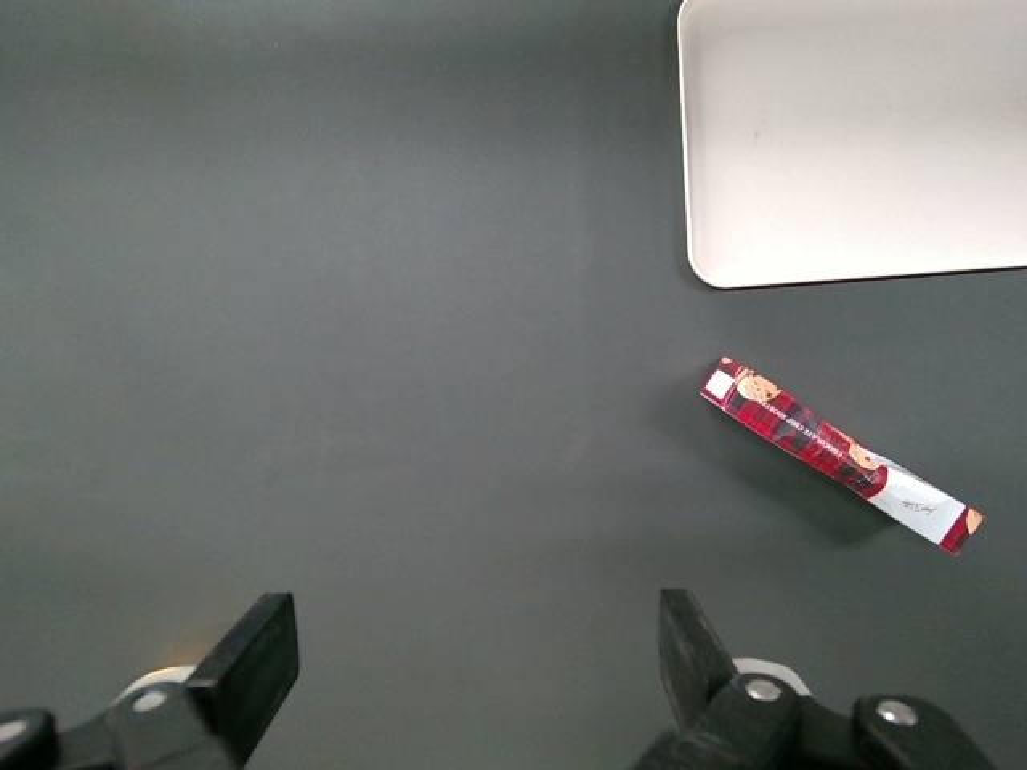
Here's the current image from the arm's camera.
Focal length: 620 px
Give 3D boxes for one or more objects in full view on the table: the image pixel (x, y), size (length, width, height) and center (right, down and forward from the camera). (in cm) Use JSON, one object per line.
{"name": "red snack box", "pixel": [745, 395], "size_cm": [24.4, 4.2, 8.9], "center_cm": [27.4, 5.8, 53.8]}

